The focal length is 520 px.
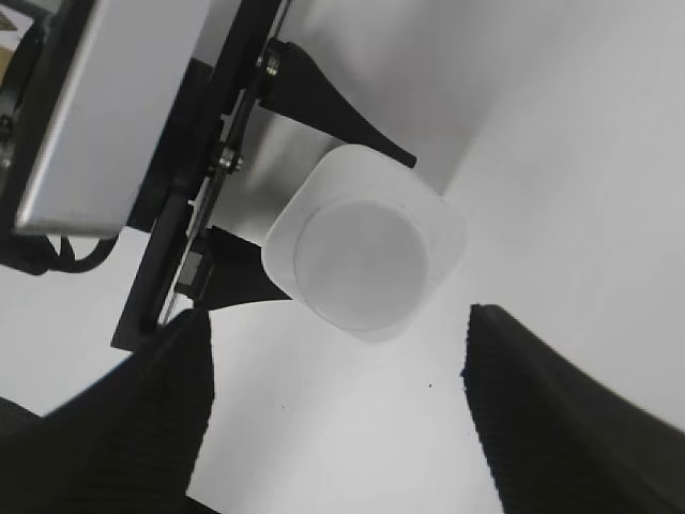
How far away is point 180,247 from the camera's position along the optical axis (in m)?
0.195

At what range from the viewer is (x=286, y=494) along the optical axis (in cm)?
30.1

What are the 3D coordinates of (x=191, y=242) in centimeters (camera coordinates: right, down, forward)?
(-5.8, 0.2, 19.9)

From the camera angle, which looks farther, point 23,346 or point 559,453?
point 23,346

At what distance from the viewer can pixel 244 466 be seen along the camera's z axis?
0.980 feet

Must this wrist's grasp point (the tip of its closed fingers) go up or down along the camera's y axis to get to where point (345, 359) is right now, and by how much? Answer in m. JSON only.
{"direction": "down", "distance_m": 0.039}

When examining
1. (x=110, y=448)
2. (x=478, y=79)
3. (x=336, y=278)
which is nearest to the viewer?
(x=110, y=448)

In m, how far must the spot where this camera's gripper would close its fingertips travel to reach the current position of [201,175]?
0.085

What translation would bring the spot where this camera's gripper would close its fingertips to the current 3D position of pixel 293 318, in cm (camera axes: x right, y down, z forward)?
(-2.6, 1.7, 15.5)

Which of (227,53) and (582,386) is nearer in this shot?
(582,386)

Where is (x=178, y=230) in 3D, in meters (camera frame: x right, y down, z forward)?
(-0.059, -0.002, 0.187)

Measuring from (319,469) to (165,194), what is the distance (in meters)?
0.193

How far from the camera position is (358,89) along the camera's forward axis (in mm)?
248

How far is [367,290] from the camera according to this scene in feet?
0.454

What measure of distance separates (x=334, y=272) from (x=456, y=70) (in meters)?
0.147

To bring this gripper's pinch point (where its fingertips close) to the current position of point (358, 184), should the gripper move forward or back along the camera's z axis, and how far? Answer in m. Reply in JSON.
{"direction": "forward", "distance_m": 0.026}

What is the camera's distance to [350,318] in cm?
14.0

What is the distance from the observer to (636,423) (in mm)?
74

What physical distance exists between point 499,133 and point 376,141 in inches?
2.94

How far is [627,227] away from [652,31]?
0.292 ft

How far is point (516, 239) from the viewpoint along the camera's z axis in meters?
0.260

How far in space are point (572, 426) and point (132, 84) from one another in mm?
102

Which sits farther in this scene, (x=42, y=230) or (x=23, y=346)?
(x=23, y=346)

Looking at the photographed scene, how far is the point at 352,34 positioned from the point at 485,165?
0.286 feet

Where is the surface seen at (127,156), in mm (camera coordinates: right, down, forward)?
(-47, -17, 114)

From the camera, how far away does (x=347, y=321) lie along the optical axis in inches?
5.53

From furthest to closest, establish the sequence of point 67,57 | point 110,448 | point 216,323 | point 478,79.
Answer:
point 216,323 → point 478,79 → point 67,57 → point 110,448
